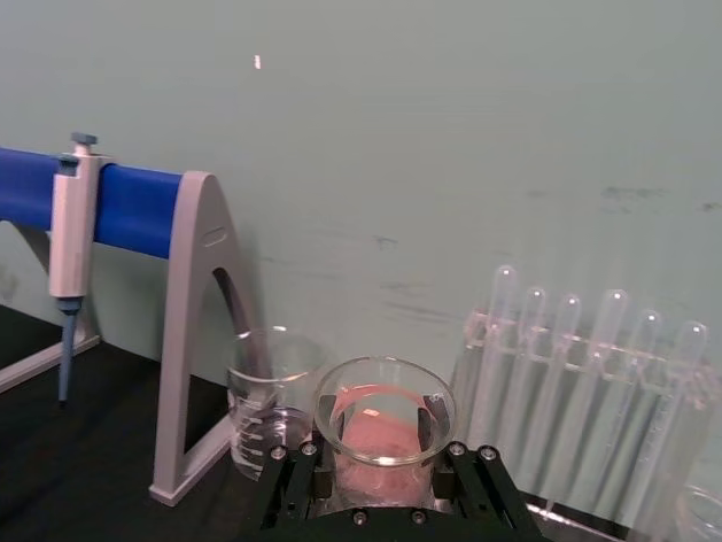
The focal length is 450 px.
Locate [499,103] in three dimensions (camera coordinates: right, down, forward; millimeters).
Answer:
(100, -121, 326)

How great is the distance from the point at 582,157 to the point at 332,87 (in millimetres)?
202

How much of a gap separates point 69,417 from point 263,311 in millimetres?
232

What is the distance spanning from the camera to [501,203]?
1.140ft

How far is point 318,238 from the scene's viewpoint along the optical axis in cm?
42.7

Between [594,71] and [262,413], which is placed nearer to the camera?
[594,71]

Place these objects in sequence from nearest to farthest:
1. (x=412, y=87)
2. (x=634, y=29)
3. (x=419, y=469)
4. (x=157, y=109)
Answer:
(x=419, y=469) < (x=634, y=29) < (x=412, y=87) < (x=157, y=109)

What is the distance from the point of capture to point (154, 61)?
43.9 centimetres

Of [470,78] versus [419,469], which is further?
[470,78]

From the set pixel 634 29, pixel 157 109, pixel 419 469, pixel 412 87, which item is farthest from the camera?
pixel 157 109

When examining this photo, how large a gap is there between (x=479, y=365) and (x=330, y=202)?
196 mm

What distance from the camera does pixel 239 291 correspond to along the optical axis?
417mm

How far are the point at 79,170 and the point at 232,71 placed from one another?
156 mm

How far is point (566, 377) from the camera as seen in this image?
1.208 feet

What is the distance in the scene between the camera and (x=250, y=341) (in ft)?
1.44

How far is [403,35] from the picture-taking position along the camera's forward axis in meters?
0.34

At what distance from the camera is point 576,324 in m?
0.35

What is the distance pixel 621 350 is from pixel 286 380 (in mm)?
258

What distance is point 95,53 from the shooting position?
466 millimetres

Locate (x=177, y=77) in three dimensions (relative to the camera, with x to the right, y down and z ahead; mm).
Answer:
(-178, -188, 434)

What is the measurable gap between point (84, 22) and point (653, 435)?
2.144ft

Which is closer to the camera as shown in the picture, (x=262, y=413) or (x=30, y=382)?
(x=262, y=413)

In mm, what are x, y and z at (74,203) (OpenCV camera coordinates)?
(-235, -55, 365)
